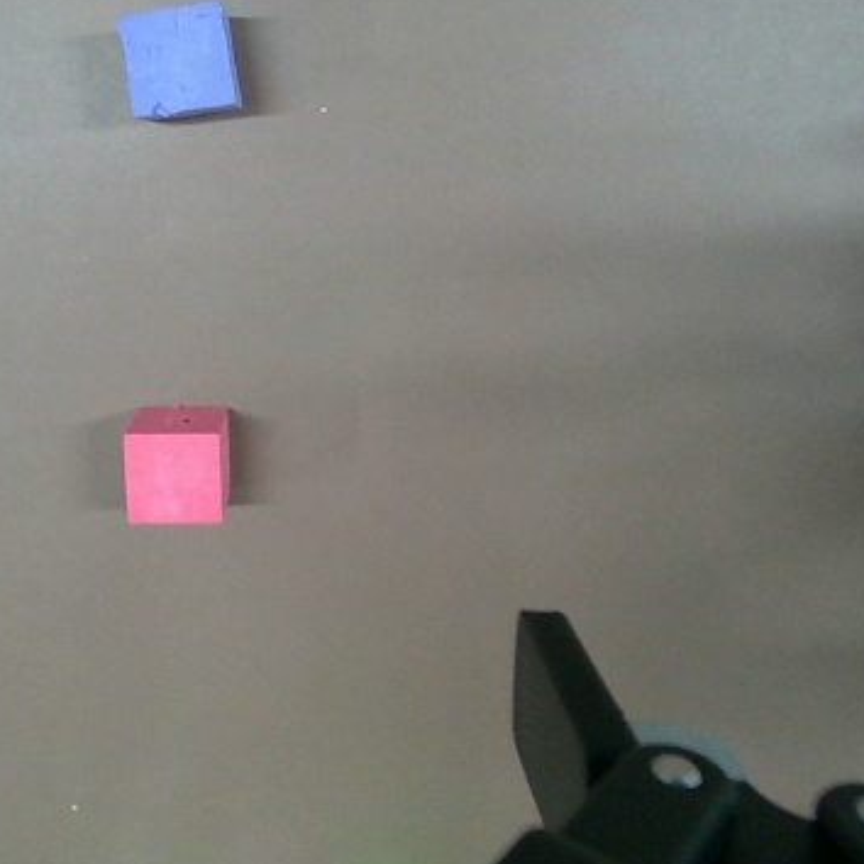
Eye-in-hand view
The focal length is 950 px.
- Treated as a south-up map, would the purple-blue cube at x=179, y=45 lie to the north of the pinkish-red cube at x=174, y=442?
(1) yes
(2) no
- 2
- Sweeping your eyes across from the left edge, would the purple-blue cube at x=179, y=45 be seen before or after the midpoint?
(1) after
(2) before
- 2
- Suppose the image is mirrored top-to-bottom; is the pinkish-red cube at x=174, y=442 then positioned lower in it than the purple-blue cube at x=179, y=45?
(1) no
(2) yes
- 1
